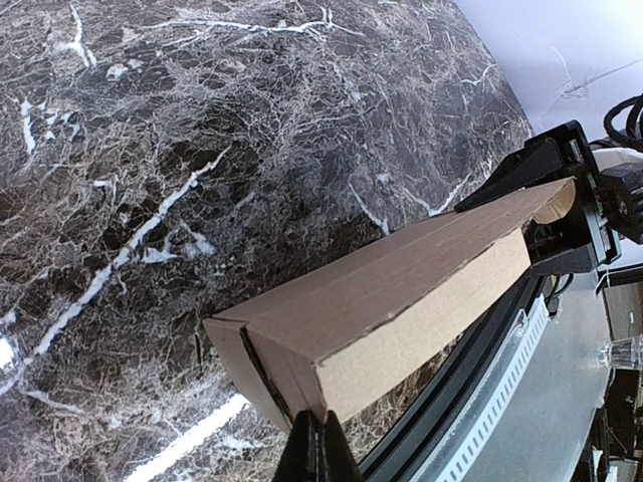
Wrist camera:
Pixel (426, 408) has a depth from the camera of 26.4 centimeters.
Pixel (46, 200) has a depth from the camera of 15.5 centimeters.
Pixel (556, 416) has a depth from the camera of 39.4 centimeters.
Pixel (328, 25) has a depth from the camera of 29.7 centimeters.
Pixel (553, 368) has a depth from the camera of 40.0 centimeters.
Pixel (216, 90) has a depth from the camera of 22.3 centimeters.
